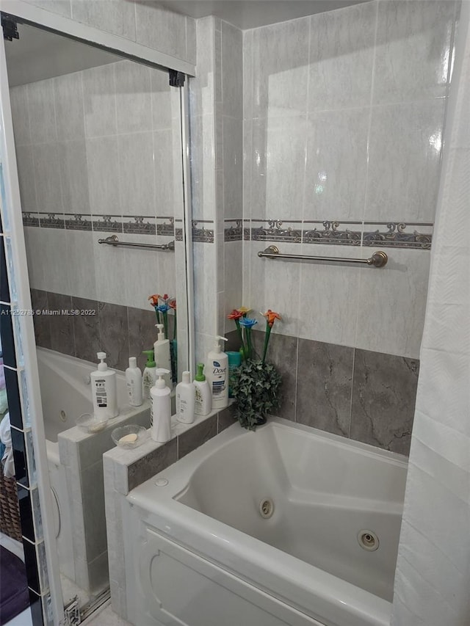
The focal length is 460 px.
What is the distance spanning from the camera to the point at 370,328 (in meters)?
1.83

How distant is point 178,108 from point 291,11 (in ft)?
1.80

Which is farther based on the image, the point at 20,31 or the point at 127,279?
the point at 127,279

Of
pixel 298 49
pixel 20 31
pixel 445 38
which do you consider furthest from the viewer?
pixel 298 49

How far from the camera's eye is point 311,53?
1.78 m

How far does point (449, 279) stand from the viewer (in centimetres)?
84

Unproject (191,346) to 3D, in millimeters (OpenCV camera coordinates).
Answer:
(-194, 150, 2029)

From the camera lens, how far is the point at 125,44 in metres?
1.53

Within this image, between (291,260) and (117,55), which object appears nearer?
(117,55)

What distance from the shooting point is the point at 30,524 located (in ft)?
4.77

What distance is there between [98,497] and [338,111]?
173 cm

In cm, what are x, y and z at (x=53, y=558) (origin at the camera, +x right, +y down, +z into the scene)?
(-60, 80, 150)

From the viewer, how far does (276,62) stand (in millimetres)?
1871

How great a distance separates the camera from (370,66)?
65.1 inches

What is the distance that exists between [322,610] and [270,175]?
1.57 metres

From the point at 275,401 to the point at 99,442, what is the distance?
78cm

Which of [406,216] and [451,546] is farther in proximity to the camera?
[406,216]

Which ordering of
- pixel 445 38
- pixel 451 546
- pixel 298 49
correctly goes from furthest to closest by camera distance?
pixel 298 49 > pixel 445 38 > pixel 451 546

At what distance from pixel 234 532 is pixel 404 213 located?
1242mm

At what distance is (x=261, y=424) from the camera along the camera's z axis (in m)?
2.08

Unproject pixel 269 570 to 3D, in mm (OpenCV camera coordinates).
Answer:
(96, 721, 1279)

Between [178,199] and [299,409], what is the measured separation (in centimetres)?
107

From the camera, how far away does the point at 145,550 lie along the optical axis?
157 cm
